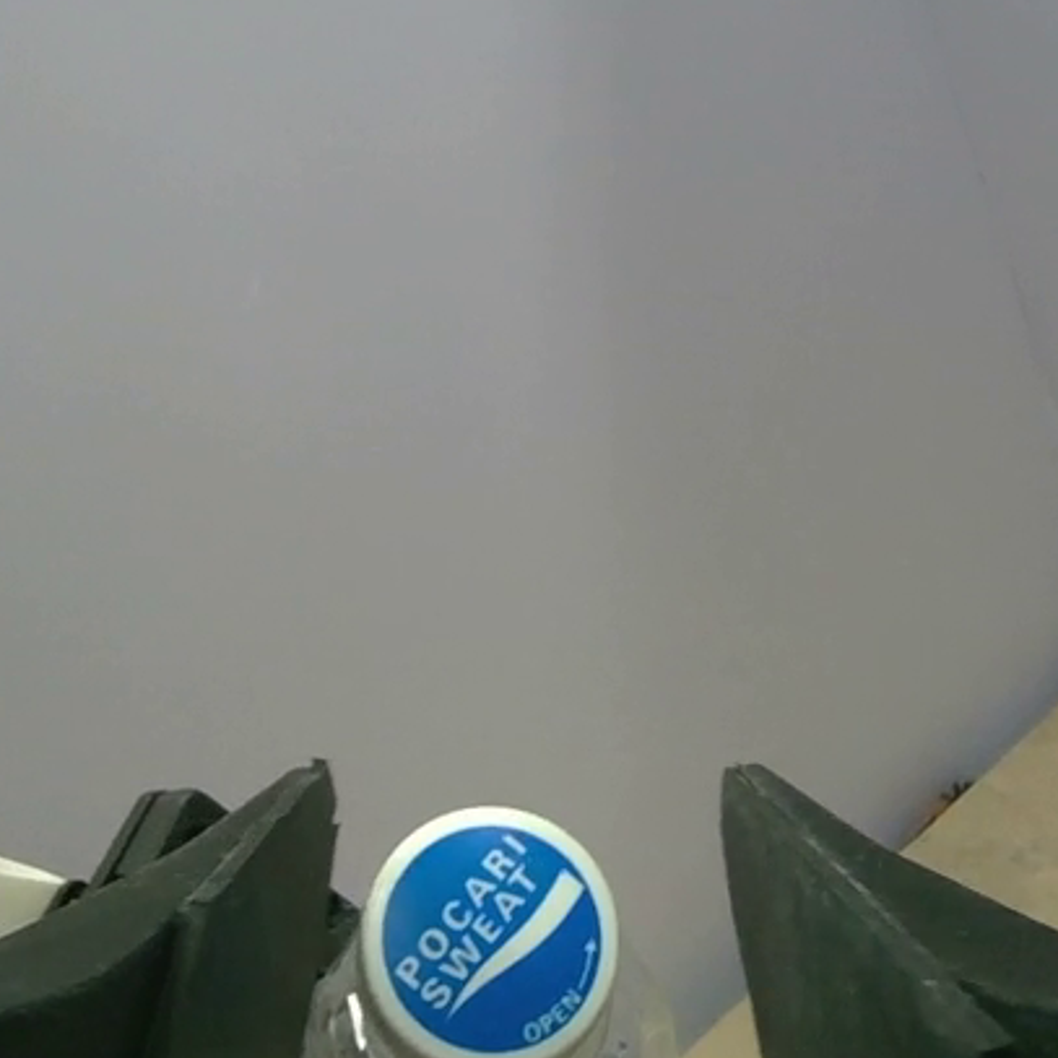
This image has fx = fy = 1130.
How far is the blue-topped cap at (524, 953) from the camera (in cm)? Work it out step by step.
Actual size ≈ 3.1 cm
Endpoints: (365, 914), (614, 976)
Size in pixels = √((614 - 365)² + (976 - 914)²) = 257 px
Distance from the camera = focal length × actual size / size in pixels = 1130 × 3.1 / 257 = 13.6 cm
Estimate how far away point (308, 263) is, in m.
0.608
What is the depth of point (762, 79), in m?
0.701
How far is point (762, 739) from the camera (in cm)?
78.0
